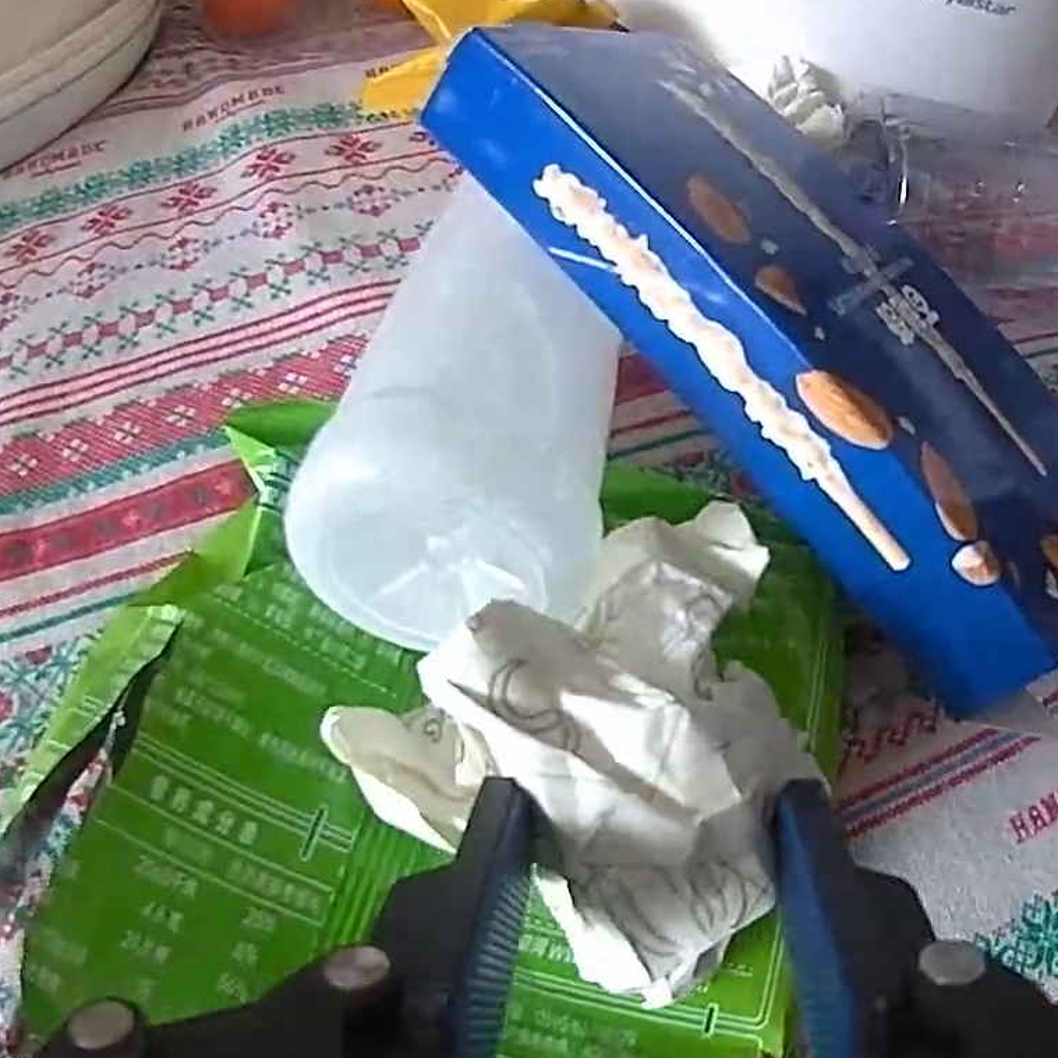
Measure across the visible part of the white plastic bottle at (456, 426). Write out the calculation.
Actual size: about 4.4 cm
Edges: (355, 371), (596, 502)
Size in the image = sqrt((596 - 355)^2 + (502 - 371)^2) = 274 px
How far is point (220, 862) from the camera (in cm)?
12.3
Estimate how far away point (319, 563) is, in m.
0.13
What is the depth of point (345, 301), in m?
0.20
